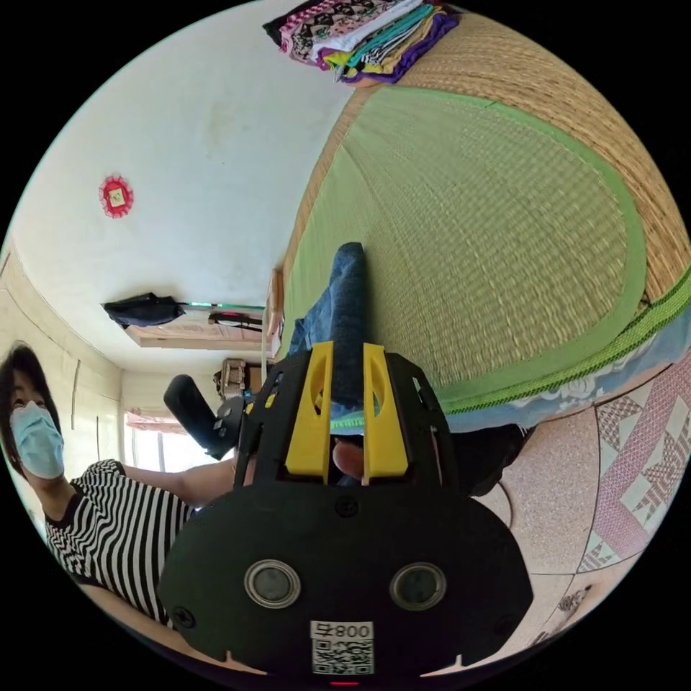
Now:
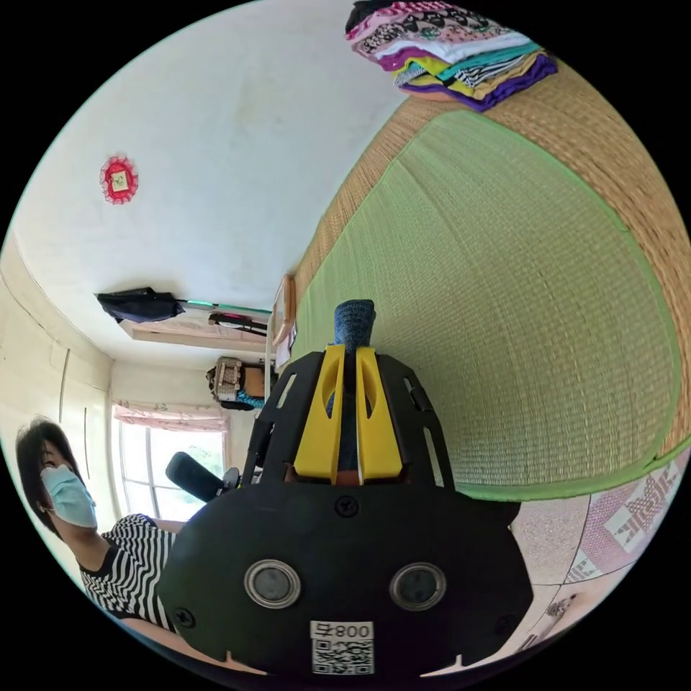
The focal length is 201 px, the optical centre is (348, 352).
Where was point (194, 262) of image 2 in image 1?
[190, 267]
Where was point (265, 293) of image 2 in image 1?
[257, 289]
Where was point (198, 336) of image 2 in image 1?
[202, 339]
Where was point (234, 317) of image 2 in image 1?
[231, 315]
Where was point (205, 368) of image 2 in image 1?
[212, 371]
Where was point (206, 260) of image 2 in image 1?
[200, 264]
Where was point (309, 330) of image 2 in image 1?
[291, 314]
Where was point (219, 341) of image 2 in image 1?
[222, 343]
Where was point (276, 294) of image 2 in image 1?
[267, 290]
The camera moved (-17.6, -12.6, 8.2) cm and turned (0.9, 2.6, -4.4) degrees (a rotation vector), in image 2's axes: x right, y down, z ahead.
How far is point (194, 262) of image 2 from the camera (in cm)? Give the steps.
In image 1: (190, 267)
Lens distortion: too large to triangulate
Estimated depth ≈ 124.0 cm
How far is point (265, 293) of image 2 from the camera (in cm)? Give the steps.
In image 1: (257, 289)
Lens distortion: too large to triangulate
Estimated depth ≈ 179.4 cm
